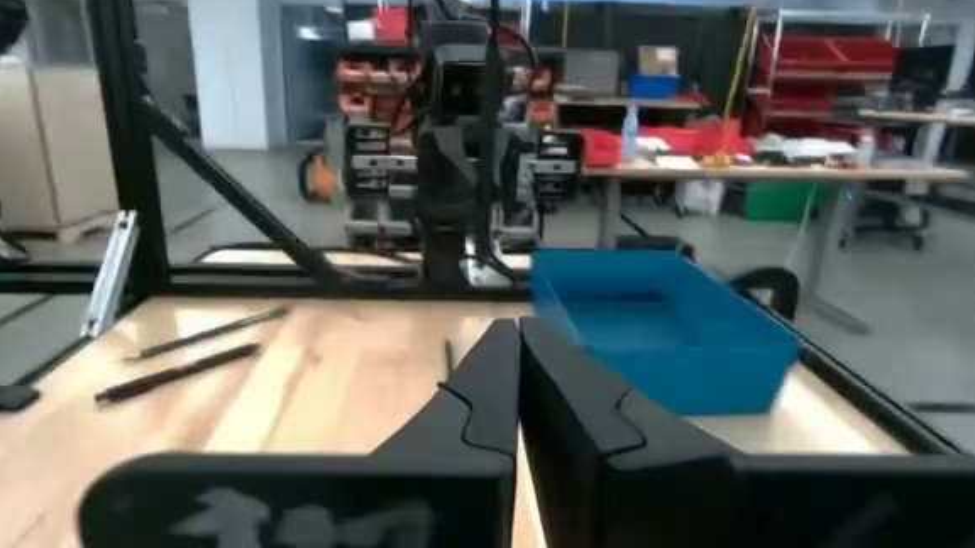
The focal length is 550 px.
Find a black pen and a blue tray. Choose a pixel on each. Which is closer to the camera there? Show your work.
Black pen: pixel (163, 378), depth ≈ 47.7 cm
Blue tray: pixel (655, 318), depth ≈ 64.0 cm
Depths: 47.7 < 64.0
Closer: black pen
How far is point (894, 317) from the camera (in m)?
2.74
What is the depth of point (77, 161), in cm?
344.9
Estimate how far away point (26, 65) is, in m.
3.11
